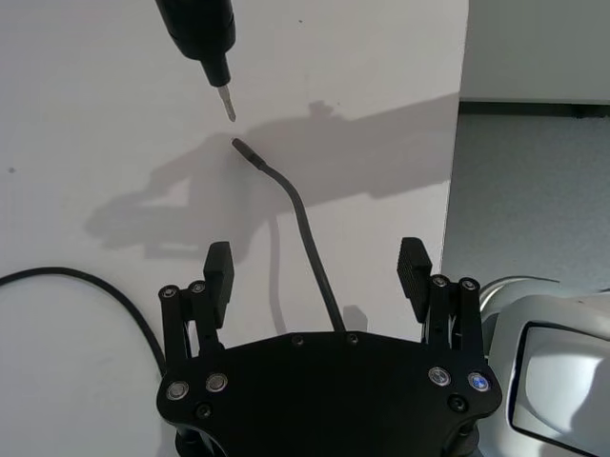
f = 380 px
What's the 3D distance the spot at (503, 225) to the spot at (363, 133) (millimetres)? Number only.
871
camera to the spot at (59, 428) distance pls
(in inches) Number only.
9.6
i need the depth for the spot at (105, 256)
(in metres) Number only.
0.263
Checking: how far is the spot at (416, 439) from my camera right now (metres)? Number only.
0.091
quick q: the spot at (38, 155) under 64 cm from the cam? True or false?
true
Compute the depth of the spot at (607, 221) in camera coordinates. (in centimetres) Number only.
97.4
